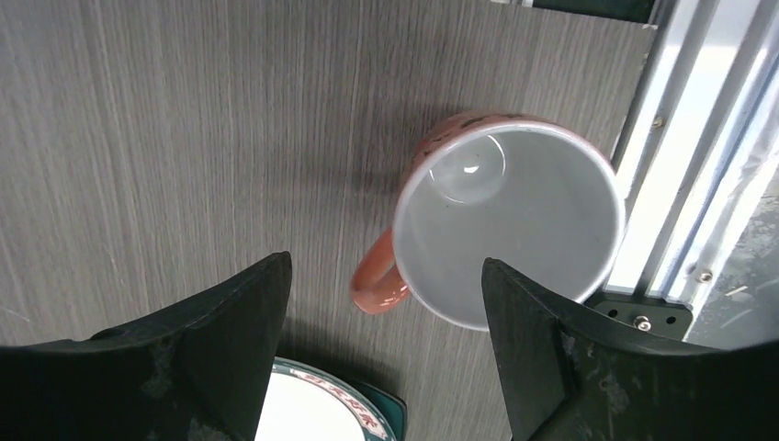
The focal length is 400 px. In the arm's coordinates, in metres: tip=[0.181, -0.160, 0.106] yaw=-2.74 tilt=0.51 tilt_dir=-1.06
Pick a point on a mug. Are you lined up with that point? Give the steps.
Mug: pixel (510, 197)
Spot straight below the gripper: (396, 188)
Error right in the image ≈ 0.065 m
Error up in the image ≈ 0.002 m
Image right, in the arm's axes = (cos(yaw), sin(yaw)) = (cos(-2.74), sin(-2.74)) = (-0.920, -0.391)
Image up, in the arm's axes = (-sin(yaw), cos(yaw)) = (0.391, -0.920)
Move = error right × image right + error up × image up = 0.065 × (-0.920, -0.391) + 0.002 × (0.391, -0.920) = (-0.059, -0.027) m
New position = tip + move = (0.181, -0.160) + (-0.059, -0.027) = (0.122, -0.187) m
Length of the move = √((-0.059)² + (-0.027)²) = 0.065 m
Lined up (within 0.02 m)? 0.065 ≥ 0.02, so no
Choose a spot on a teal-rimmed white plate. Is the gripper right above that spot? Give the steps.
Teal-rimmed white plate: pixel (317, 409)
Spot straight below the gripper: (396, 188)
Error right in the image ≈ -0.055 m
Error up in the image ≈ -0.163 m
Image right, in the arm's axes = (cos(yaw), sin(yaw)) = (cos(-2.74), sin(-2.74)) = (-0.920, -0.391)
Image up, in the arm's axes = (-sin(yaw), cos(yaw)) = (0.391, -0.920)
Move = error right × image right + error up × image up = -0.055 × (-0.920, -0.391) + (-0.163) × (0.391, -0.920) = (-0.013, 0.171) m
New position = tip + move = (0.181, -0.160) + (-0.013, 0.171) = (0.168, 0.011) m
Length of the move = √((-0.013)² + 0.171²) = 0.171 m
Lined up (within 0.02 m)? 0.171 ≥ 0.02, so no
